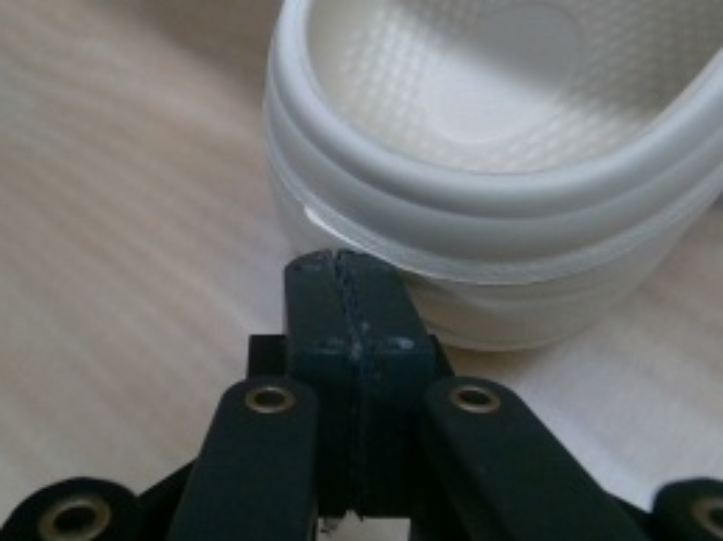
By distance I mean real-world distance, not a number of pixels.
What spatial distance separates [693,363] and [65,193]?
6.63 inches

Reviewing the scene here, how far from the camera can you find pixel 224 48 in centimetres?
18.8

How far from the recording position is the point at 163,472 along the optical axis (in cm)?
13.8

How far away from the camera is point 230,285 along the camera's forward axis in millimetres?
156

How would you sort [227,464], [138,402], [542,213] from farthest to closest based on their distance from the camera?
[138,402], [542,213], [227,464]

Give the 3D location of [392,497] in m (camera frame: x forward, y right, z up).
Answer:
(0.081, 0.004, -0.030)

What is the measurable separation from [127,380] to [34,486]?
33mm

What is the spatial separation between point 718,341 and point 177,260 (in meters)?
0.132

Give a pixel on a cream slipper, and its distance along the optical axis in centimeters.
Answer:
(534,146), 14.1 centimeters

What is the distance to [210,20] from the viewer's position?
193mm

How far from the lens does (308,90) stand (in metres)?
0.103

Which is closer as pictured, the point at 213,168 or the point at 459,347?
the point at 459,347

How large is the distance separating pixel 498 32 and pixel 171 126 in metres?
0.094

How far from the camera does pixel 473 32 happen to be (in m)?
0.150

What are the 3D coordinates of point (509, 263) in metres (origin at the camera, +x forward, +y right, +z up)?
(0.122, 0.028, 0.001)

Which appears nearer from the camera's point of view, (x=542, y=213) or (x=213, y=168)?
(x=542, y=213)

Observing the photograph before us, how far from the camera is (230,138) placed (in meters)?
0.175

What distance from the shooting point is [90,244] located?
16.2 cm
